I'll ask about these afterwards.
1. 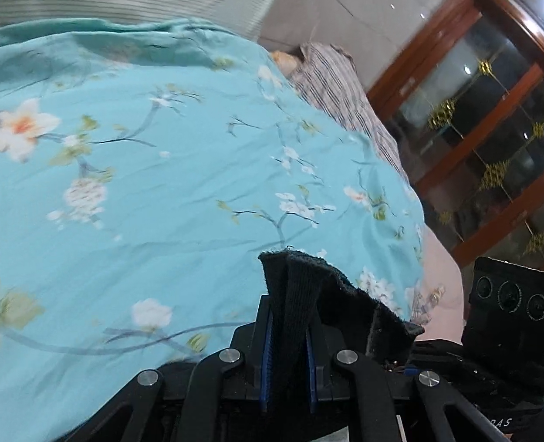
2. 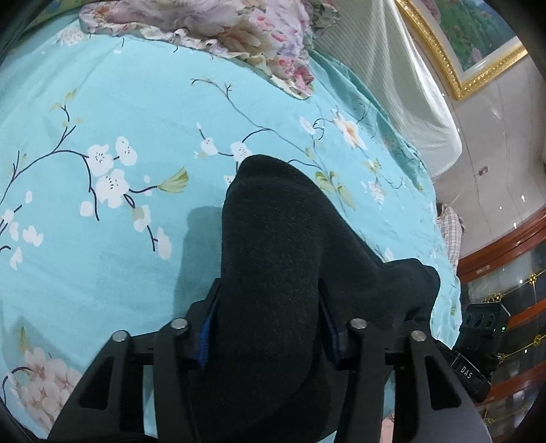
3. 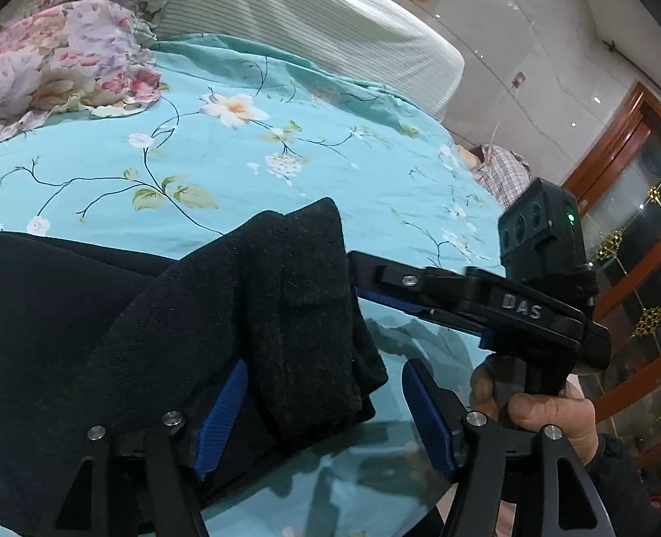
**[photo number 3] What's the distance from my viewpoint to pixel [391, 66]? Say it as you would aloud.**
Sixty-one centimetres

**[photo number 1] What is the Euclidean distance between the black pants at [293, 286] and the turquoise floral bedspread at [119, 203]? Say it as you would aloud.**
Twenty-two centimetres

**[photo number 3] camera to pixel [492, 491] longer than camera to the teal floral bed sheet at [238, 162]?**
No

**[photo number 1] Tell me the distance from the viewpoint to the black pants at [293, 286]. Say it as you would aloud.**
Ten centimetres

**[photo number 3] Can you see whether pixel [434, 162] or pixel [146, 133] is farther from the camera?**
Pixel [434, 162]

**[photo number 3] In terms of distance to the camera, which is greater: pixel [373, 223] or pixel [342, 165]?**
Pixel [342, 165]

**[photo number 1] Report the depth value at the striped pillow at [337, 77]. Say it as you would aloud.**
One hundred thirty-one centimetres

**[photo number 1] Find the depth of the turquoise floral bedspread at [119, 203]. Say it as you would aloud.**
Twenty-four centimetres

